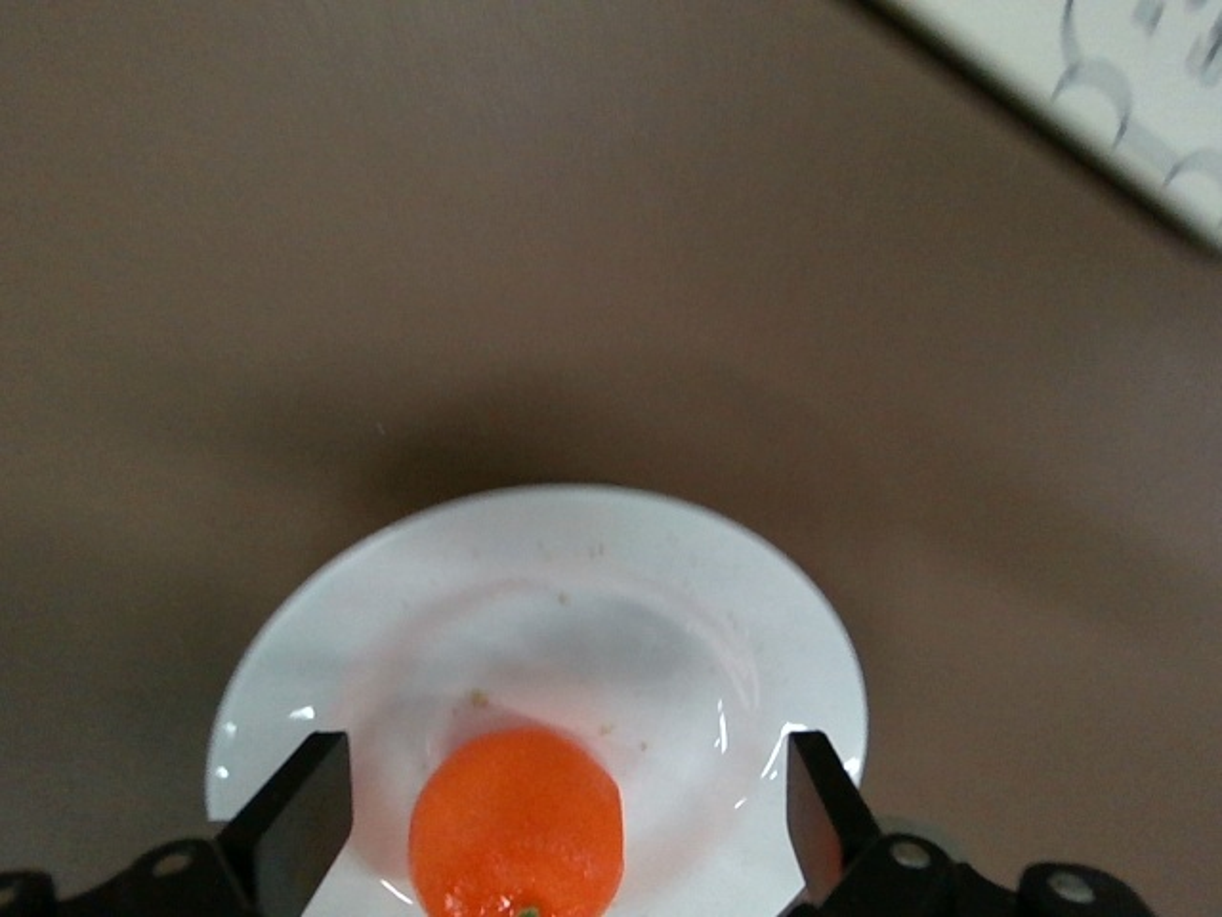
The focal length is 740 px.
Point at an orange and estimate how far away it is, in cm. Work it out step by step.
Position in the image: (516, 824)
Edges: (411, 820), (621, 820)
Size in the image = 621 − 411 = 210 px
True size ≈ 7.1 cm
Distance = focal length × true size ÷ size in the image = 740 × 7.1 ÷ 210 = 25.0 cm
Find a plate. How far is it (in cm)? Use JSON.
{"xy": [762, 621], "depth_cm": 25.4}
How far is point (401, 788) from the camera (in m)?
0.276
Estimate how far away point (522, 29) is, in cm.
21.3
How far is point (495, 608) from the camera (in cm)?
26.0
